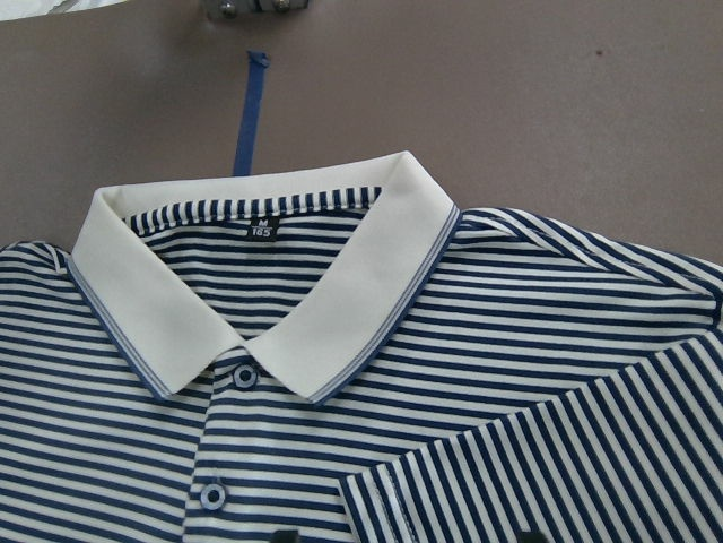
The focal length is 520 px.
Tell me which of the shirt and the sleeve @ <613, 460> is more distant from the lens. the shirt
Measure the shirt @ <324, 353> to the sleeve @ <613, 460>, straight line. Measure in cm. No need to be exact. 12 cm
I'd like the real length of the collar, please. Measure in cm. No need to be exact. 16 cm
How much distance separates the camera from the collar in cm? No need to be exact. 24 cm
